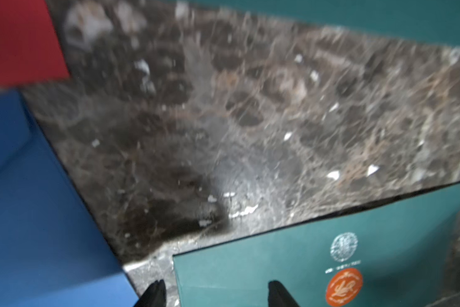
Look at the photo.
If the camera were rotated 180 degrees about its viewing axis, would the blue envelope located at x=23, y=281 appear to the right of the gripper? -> Yes
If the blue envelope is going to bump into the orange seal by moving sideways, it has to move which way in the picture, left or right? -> Right
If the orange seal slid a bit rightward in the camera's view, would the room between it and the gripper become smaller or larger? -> Larger
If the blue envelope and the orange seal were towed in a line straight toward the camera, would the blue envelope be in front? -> Yes
